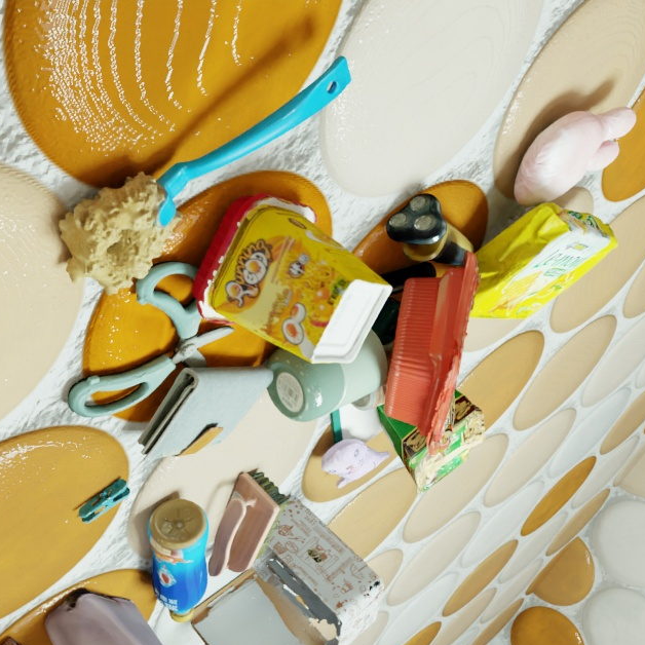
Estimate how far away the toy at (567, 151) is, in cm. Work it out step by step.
Edges: (513, 192), (635, 113)
Physical size across the view ≈ 16.4 cm
Size in the image = √((635 - 513)² + (192 - 113)²) = 145 px
Focal length ≈ 940 px
Depth = focal length × physical size / size in the image = 940 × 16.4 / 145 = 106.3 cm
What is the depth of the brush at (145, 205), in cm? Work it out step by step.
Edges: (61, 240), (350, 78)
Physical size across the view ≈ 23.7 cm
Size in the image = √((350 - 61)² + (240 - 78)²) = 331 px
Depth = focal length × physical size / size in the image = 940 × 23.7 / 331 = 67.3 cm
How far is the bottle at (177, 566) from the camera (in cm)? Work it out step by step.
Edges: (178, 497), (177, 620)
Physical size across the view ≈ 14.0 cm
Size in the image = √((178 - 177)² + (620 - 497)²) = 123 px
Depth = focal length × physical size / size in the image = 940 × 14.0 / 123 = 107.0 cm
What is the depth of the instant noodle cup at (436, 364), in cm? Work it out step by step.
Edges: (473, 253), (432, 453)
Physical size across the view ≈ 21.5 cm
Size in the image = √((473 - 432)² + (453 - 253)²) = 204 px
Depth = focal length × physical size / size in the image = 940 × 21.5 / 204 = 99.1 cm
